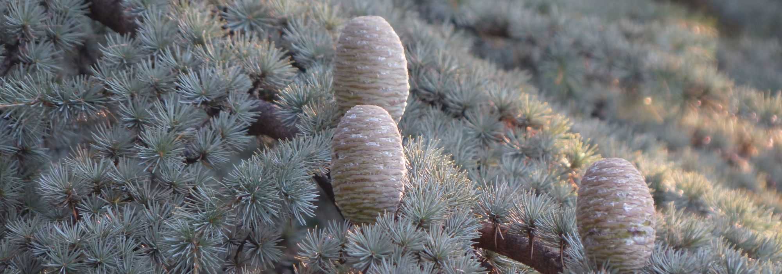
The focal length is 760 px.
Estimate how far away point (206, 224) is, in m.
0.48
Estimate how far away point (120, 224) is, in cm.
49.4
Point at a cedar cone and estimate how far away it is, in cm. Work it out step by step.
Pixel: (366, 164)
Edge pixels: (366, 222), (368, 105)
Apparent size = √((368 − 366)² + (222 − 105)²) = 117 px
True size ≈ 7.3 cm
Depth = focal length × true size ÷ apparent size = 760 × 7.3 ÷ 117 = 47.4 cm
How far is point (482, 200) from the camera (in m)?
0.51
